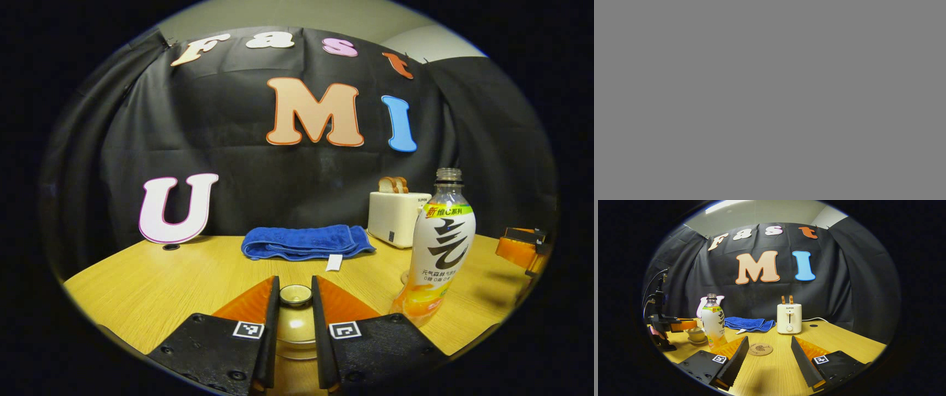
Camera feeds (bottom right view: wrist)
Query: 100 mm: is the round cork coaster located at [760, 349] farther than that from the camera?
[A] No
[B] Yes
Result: [B]
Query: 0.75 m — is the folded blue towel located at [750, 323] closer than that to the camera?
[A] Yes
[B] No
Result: [A]
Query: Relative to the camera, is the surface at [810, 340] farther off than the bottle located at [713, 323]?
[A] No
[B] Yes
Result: [B]
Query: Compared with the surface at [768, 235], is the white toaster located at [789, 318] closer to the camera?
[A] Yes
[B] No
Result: [A]
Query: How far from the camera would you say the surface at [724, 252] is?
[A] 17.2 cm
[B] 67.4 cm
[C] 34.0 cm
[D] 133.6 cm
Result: [B]
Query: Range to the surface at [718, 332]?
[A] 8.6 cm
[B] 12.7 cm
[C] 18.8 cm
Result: [C]
